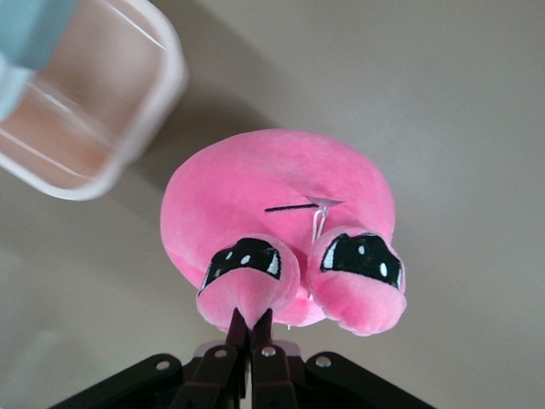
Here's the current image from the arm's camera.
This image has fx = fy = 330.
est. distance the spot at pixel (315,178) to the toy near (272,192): 3 cm
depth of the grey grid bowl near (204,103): Not found
